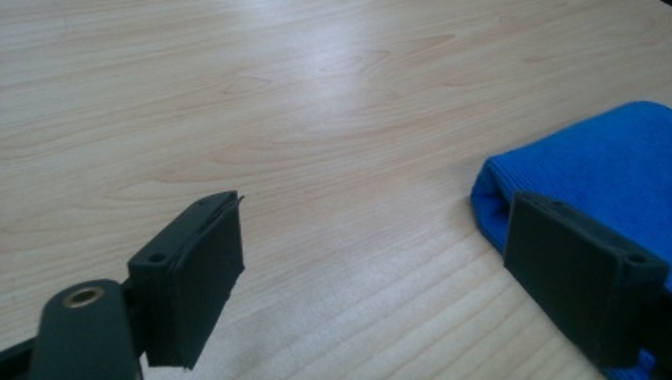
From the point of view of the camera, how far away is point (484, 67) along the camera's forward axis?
0.27m

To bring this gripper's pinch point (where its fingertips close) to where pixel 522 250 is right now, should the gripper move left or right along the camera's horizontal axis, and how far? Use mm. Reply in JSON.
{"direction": "right", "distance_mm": 39}

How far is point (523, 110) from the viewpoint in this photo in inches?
9.67

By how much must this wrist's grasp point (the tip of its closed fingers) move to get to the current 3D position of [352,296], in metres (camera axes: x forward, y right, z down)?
(0.038, -0.003, 0.040)

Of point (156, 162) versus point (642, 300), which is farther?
point (156, 162)

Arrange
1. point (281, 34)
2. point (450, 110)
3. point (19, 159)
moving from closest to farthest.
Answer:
point (19, 159) → point (450, 110) → point (281, 34)

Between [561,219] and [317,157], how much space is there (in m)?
0.14

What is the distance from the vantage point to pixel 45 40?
0.23 m

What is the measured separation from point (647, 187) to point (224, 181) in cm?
22.2

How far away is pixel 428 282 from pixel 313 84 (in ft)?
0.48

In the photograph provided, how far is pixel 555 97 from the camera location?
0.26 meters

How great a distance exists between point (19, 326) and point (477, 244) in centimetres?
19.8

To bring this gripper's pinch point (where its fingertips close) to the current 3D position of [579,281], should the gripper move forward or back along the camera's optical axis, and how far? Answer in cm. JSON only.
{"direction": "back", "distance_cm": 4.2}

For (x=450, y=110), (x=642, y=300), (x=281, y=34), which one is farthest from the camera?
(x=281, y=34)

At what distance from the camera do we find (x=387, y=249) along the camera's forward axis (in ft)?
0.55

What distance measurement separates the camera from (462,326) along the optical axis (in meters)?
0.15

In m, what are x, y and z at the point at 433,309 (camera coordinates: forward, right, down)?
(0.152, 0.043, 0.053)

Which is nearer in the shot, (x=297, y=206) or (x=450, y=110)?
(x=297, y=206)

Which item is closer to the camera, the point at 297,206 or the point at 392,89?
the point at 297,206

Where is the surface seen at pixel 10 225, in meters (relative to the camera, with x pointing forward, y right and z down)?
(0.150, -0.144, 0.016)

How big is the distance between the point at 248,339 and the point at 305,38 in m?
0.22

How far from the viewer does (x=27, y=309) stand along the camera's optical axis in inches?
5.21

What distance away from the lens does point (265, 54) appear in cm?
24.5

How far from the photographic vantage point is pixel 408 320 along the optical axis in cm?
14.8

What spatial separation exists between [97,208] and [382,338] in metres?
0.14

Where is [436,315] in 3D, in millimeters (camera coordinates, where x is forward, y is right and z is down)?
(151, 44, 55)

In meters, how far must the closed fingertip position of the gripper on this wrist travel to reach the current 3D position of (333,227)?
0.06
